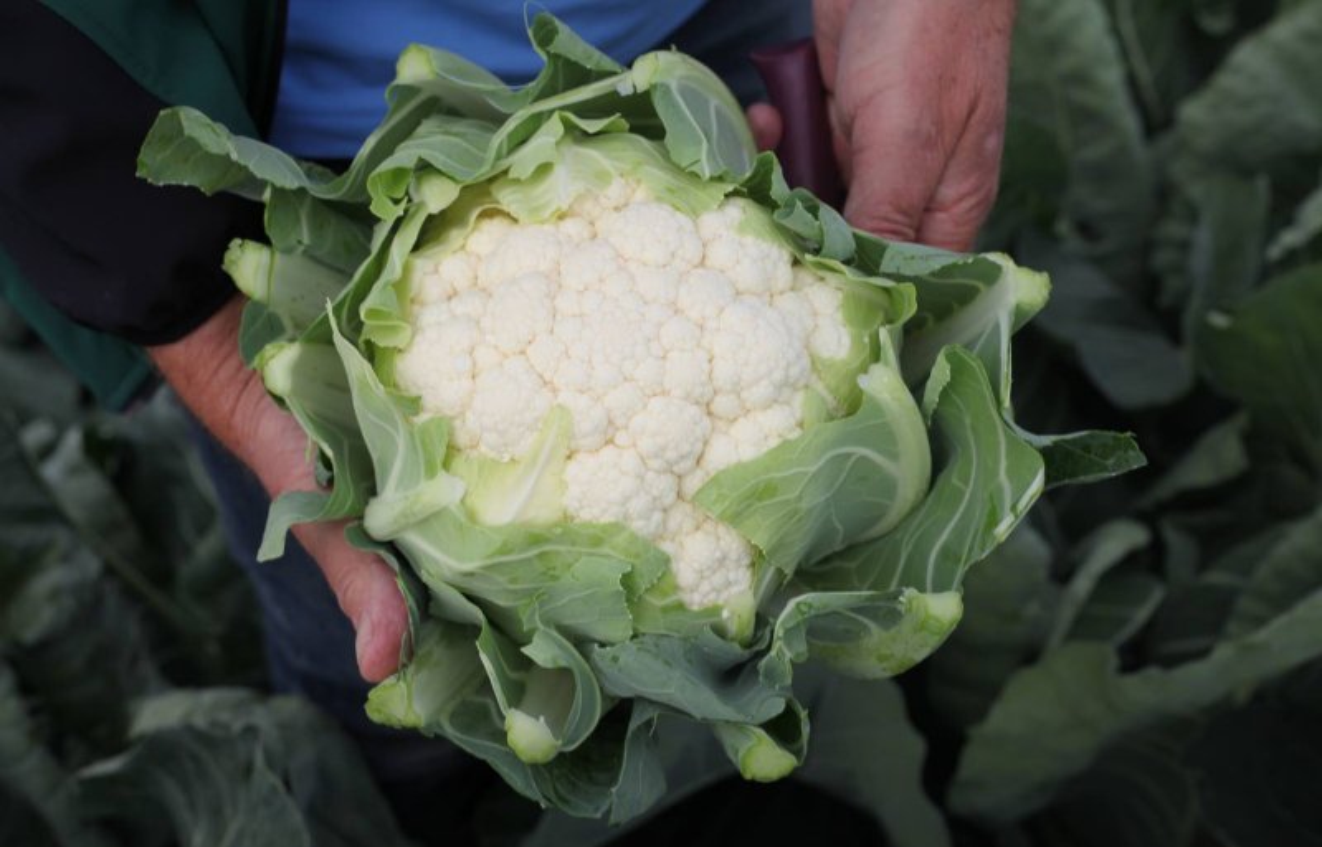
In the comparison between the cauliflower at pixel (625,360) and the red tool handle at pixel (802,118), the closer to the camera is the cauliflower.
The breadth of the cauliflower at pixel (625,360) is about 144 millimeters.
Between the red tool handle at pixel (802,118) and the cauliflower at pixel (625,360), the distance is 181 millimeters.
